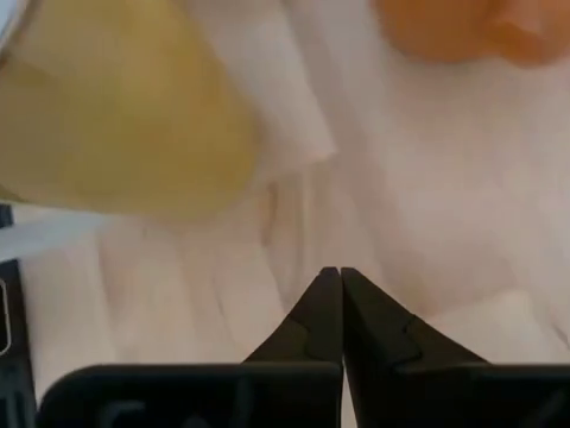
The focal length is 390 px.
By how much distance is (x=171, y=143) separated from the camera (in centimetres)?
13.3

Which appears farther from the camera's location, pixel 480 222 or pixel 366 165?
pixel 366 165

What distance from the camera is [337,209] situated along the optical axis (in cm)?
16.8

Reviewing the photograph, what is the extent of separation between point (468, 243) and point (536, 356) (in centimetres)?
4.6

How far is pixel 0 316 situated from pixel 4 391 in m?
0.043

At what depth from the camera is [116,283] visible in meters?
0.203

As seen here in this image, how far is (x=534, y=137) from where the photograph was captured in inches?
5.68

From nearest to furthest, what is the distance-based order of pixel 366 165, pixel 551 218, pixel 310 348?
pixel 310 348 → pixel 551 218 → pixel 366 165

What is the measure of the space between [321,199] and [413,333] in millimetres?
109

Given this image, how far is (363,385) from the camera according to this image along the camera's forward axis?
7.7cm

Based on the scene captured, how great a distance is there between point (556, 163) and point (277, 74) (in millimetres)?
128

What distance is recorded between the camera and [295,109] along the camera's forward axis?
0.601 feet

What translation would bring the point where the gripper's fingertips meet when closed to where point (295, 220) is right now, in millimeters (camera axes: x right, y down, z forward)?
(-12, -17, 66)

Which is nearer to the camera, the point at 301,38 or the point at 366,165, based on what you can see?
the point at 366,165

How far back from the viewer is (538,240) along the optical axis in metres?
0.138

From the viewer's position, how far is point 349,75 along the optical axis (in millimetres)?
176

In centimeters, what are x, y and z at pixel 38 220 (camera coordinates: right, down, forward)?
(-14.2, 0.4, 23.1)

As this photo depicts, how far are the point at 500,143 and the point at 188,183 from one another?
125mm

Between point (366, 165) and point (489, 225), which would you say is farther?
point (366, 165)

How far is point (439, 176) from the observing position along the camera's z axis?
6.09 inches

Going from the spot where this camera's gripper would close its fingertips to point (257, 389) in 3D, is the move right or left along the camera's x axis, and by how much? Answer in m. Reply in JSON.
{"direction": "left", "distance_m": 0.019}

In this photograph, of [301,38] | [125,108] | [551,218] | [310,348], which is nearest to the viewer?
[310,348]

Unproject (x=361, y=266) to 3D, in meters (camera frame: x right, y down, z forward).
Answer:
(0.032, 0.022, 0.160)

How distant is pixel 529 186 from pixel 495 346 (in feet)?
0.203

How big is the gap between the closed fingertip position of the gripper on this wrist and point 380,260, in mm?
54

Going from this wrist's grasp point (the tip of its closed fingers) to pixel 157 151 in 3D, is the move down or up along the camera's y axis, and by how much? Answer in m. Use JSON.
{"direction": "up", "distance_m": 0.040}

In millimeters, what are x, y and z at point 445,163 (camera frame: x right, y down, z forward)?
(66, -21, 155)
